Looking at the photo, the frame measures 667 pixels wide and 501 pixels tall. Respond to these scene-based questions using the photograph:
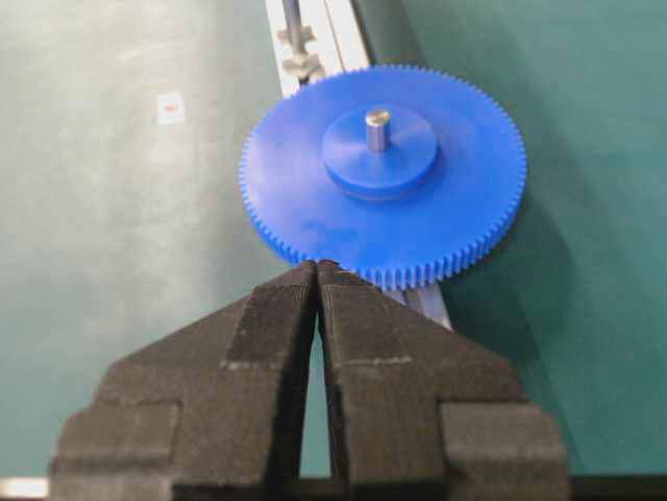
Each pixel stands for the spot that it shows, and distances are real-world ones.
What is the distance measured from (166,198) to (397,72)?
0.535 ft

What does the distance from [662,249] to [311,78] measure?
0.770 feet

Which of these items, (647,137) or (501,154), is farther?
(647,137)

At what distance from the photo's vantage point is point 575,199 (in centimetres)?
39.5

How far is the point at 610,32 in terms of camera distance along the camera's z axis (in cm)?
47.7

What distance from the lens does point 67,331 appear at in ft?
1.24

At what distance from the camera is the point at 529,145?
423 mm

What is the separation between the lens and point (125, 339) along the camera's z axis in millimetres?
371

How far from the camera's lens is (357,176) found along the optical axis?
1.116 ft

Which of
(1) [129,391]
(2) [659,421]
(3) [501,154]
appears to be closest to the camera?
(1) [129,391]

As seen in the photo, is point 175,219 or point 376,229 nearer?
point 376,229

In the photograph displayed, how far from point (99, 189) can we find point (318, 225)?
0.18 m

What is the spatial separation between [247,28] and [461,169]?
0.835ft

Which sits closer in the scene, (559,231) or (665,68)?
(559,231)

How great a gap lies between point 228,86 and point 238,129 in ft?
0.15

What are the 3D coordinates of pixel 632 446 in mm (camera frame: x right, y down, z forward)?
(138, 85, 309)

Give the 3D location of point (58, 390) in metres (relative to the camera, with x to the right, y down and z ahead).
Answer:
(-0.142, 0.068, 0.357)

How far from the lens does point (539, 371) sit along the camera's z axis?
33.5cm

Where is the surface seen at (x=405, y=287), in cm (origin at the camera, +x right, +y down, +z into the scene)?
(3.7, 1.3, 32.4)

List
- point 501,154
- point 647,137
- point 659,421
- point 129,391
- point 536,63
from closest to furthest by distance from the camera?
point 129,391 → point 659,421 → point 501,154 → point 647,137 → point 536,63

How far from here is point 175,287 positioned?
388mm

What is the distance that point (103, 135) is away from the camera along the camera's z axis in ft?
1.54

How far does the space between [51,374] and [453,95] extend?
26.8 cm
